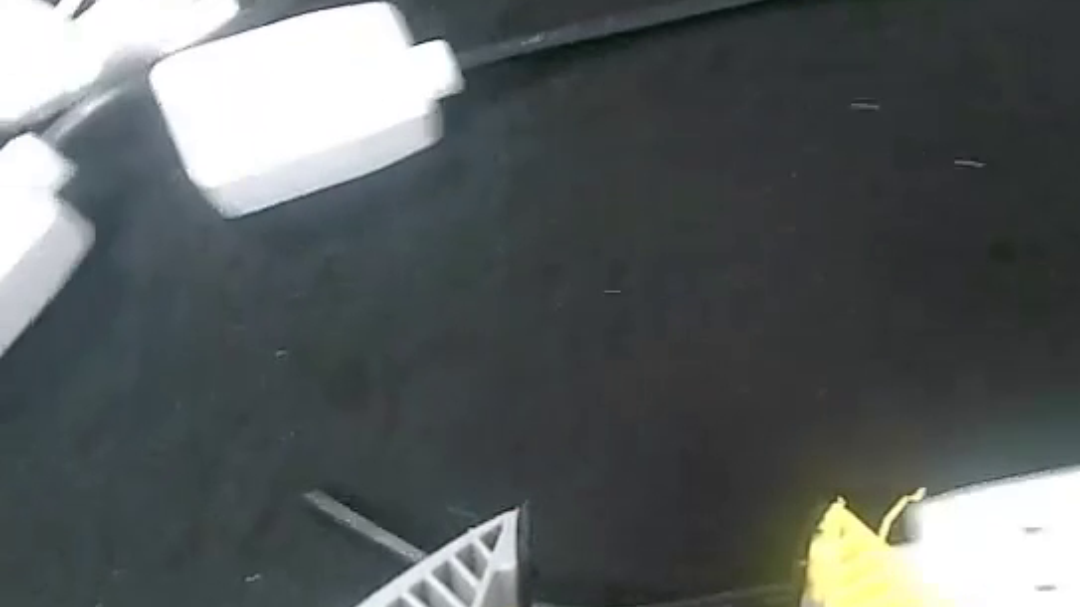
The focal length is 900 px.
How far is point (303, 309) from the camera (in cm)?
20.4
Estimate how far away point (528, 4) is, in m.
0.223
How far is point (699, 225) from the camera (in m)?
0.214
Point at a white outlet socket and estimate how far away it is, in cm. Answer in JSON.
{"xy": [1055, 552], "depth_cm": 18.5}
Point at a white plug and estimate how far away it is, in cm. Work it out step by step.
Position in the image: (285, 110)
Edge pixels: (178, 145), (449, 54)
Size in pixels = √((449 − 178)² + (145 − 54)²) = 286 px
Real size ≈ 6.2 cm
Depth = focal length × real size / size in pixels = 900 × 6.2 / 286 = 19.5 cm
